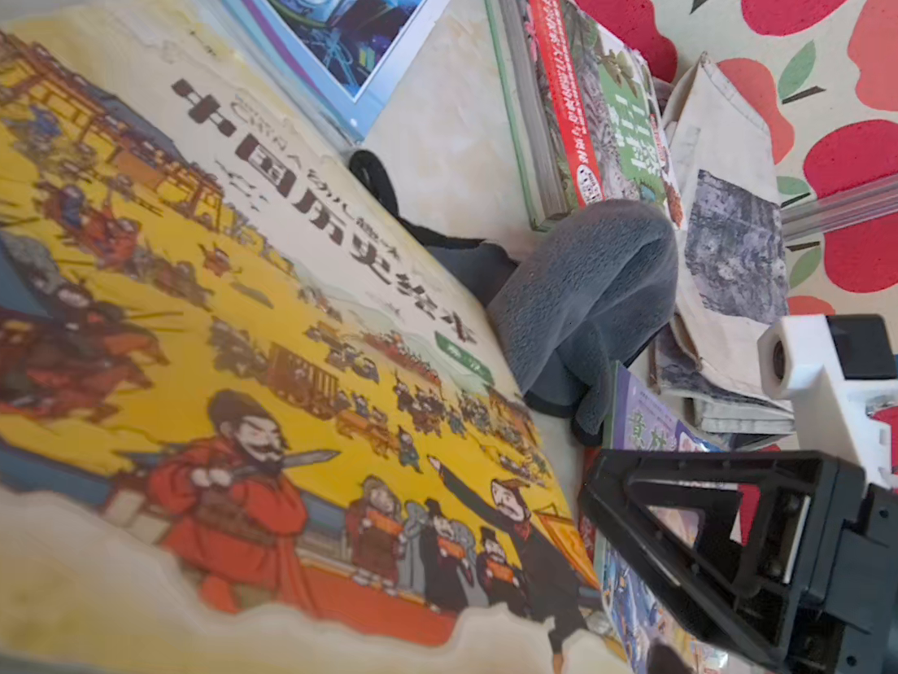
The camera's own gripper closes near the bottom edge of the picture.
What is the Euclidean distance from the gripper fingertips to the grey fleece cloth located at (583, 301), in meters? 0.208 m.
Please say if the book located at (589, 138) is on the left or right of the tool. Right.
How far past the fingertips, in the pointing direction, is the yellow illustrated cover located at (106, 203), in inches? 3.3 in.
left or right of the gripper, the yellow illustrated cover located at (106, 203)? Left.
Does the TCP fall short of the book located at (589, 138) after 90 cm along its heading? No.
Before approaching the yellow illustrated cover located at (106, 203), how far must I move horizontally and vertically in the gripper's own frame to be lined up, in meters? Left: 0.108 m, then up: 0.057 m.
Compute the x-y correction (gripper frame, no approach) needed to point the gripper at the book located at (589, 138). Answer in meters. Right: 0.061 m, then up: 0.039 m.
